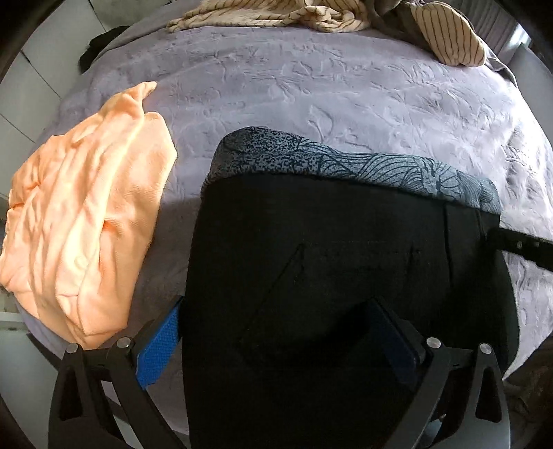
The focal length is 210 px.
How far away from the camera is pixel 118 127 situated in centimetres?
19.1

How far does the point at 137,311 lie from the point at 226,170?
0.14 metres

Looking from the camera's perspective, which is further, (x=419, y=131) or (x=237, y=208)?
(x=419, y=131)

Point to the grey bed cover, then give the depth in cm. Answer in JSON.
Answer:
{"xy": [328, 93], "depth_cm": 20.0}

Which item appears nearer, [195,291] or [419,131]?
[195,291]

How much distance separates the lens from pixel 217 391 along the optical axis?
84 millimetres

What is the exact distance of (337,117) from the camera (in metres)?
0.19

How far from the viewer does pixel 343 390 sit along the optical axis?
0.09 meters

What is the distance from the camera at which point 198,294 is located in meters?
0.10

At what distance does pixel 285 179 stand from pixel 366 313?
0.272 feet

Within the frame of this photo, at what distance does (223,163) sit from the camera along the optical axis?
110mm

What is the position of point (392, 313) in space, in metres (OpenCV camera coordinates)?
(0.055, 0.037, 0.086)

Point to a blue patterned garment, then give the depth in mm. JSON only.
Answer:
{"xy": [345, 162], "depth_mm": 107}

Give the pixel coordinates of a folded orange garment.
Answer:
(82, 221)

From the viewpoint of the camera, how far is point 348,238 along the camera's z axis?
106mm

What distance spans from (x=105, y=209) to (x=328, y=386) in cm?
23.7

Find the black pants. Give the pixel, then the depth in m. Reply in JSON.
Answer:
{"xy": [328, 262], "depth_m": 0.103}

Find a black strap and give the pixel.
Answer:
(521, 247)

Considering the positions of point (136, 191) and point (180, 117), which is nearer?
point (136, 191)

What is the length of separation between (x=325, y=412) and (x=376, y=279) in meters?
0.08

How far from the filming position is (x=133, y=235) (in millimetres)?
159

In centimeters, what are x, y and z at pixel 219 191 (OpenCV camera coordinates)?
(-3.0, -2.3, 10.6)
